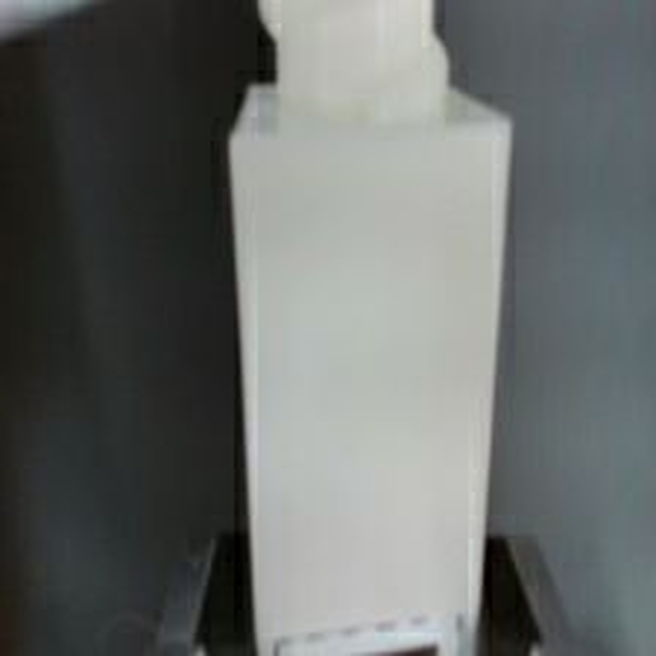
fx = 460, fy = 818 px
the surface at 581,27 depth (from camera) (centimeters): 10
distance from camera to the surface at 191,417 (centimeters): 11
Euclidean the surface at 581,27–the surface at 528,317 (centimeters): 4
